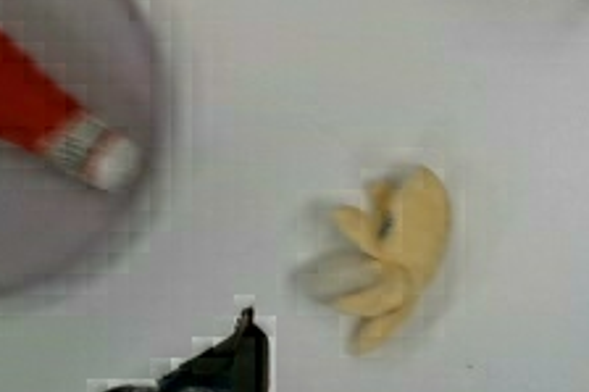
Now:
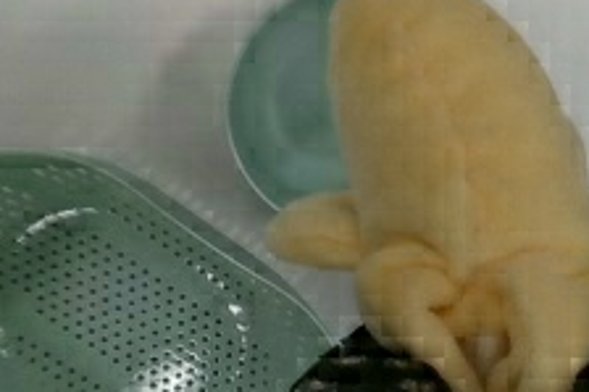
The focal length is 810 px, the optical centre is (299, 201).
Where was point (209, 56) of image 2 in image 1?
out of view
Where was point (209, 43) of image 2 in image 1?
out of view
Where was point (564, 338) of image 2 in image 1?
moved
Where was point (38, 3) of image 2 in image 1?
out of view
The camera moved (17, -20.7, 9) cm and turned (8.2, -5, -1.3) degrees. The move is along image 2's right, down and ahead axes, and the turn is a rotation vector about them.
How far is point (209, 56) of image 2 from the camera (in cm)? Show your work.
In image 1: out of view, so can't triangulate
Depth by eye ≈ 44.0 cm
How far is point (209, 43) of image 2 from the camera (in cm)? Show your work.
In image 1: out of view, so can't triangulate
Depth by eye ≈ 44.0 cm
